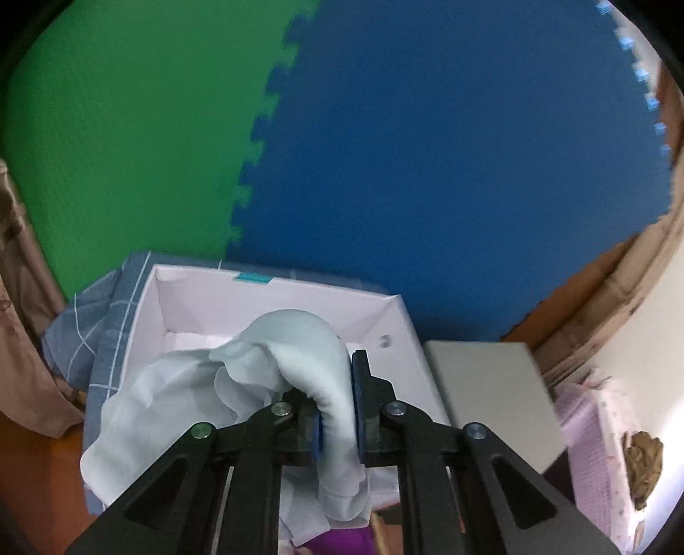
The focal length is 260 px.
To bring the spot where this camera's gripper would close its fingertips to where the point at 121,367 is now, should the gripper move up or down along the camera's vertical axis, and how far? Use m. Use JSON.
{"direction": "down", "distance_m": 0.058}

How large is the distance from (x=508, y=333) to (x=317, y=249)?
2.812ft

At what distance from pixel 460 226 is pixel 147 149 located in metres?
0.561

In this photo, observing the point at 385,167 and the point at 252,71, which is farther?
the point at 385,167

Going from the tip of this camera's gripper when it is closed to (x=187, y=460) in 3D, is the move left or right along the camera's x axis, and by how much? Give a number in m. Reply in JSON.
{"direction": "left", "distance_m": 0.041}

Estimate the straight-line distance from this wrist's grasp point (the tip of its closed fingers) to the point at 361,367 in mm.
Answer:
30

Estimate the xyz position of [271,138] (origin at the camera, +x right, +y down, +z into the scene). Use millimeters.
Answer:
(-95, -208, 310)

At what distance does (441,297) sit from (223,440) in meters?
0.634

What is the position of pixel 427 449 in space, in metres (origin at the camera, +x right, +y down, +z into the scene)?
(0.023, 0.042, 0.058)

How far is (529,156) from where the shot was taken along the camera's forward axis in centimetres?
34.4

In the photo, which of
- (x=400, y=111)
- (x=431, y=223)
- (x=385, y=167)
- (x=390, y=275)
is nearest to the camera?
(x=400, y=111)

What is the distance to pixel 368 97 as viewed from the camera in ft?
0.887

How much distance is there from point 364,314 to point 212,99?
0.357m

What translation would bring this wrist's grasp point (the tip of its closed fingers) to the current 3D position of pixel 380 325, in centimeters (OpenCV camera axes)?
(5.6, 1.5, 23.0)

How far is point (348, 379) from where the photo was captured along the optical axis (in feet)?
0.315

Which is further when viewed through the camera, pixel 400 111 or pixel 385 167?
pixel 385 167

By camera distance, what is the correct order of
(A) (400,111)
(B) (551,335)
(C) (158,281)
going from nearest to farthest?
(C) (158,281), (A) (400,111), (B) (551,335)

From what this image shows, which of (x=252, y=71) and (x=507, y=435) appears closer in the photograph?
(x=252, y=71)

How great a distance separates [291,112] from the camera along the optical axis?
28.3 centimetres

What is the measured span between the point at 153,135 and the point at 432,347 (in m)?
0.638

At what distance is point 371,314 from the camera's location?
349mm

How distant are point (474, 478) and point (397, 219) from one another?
1.419 feet

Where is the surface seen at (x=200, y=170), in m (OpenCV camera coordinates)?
(-0.209, -0.178, 0.323)

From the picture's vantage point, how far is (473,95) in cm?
26.1

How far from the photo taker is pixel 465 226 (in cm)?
46.6

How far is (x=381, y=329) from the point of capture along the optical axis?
35.7cm

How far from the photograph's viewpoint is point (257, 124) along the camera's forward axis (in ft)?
0.953
